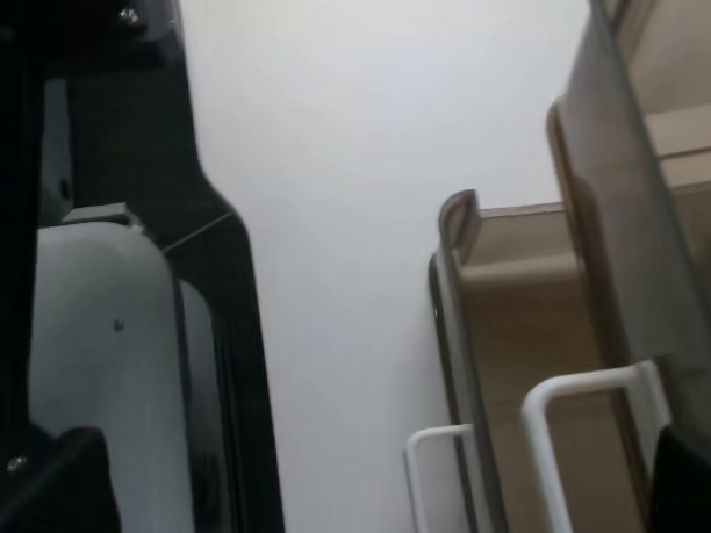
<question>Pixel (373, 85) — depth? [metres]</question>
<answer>0.452 m.</answer>
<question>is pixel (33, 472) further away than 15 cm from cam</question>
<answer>No.</answer>
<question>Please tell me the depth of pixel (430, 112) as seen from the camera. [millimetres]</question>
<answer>448 mm.</answer>
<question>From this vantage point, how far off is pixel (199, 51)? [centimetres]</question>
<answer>45.8 cm.</answer>
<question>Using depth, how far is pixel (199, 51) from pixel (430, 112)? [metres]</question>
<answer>0.153 m.</answer>
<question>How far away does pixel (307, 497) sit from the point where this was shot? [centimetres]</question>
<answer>39.2 cm.</answer>
